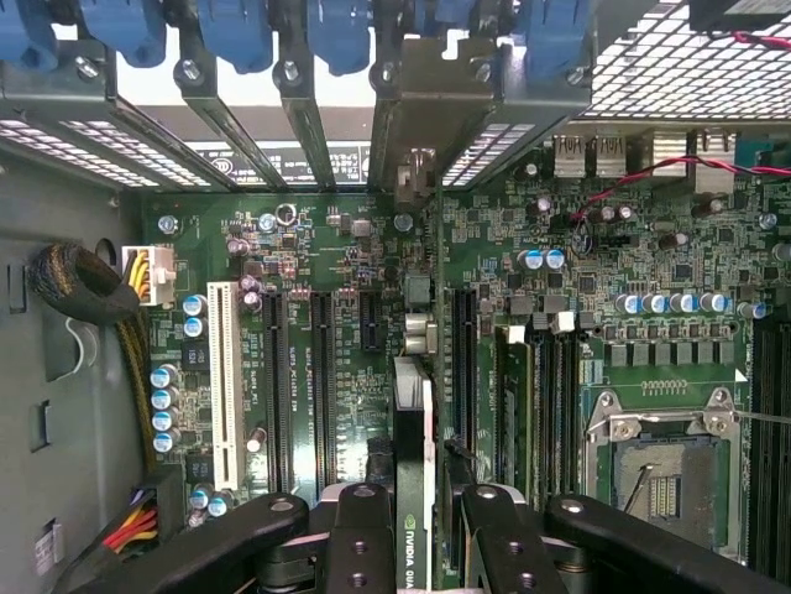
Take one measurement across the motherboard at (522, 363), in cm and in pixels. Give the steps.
Actual size ~ 26.9 cm
Opposite edges: (158, 395), (753, 344)
Size in the image = sqrt((753 - 158)**2 + (395 - 344)**2) = 597 px
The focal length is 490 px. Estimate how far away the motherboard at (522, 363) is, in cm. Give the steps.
Distance from the camera = focal length * actual size / size in the image = 490 * 26.9 / 597 = 22.1 cm
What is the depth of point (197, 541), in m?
0.087
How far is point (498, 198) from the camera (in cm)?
21.5
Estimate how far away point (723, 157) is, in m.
0.191
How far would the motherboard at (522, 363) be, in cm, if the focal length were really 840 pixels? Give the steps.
Distance from the camera = focal length * actual size / size in the image = 840 * 26.9 / 597 = 37.8 cm
